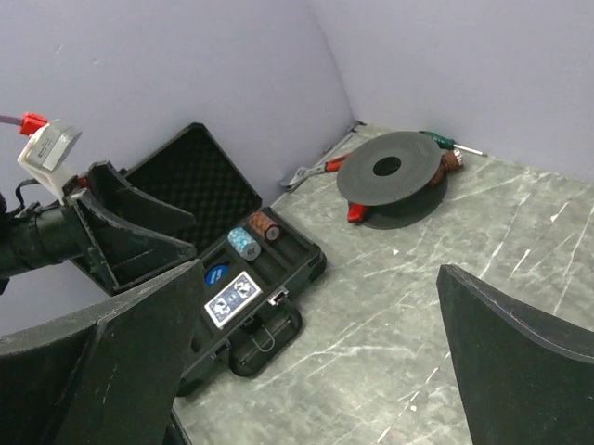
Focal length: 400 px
please estimate depth for the surface at (561,302)
I need it in centimeters. No need to be exact.
50
How far back from the lens is the surface at (213,218), in centimeters? No need to be exact.
83
For this image, determine the depth of the surface at (442,260). I need it in centimeters. No need to be exact.
63
Along the viewing direction, how far away is the surface at (561,118), in centimeters? No need to be exact.
57
Verify: the surface at (306,398) has smaller depth from the camera than the surface at (353,278). (Y/N)
Y.
What's the depth of the surface at (300,350) in this frame, in centimeters? No need to be exact.
64
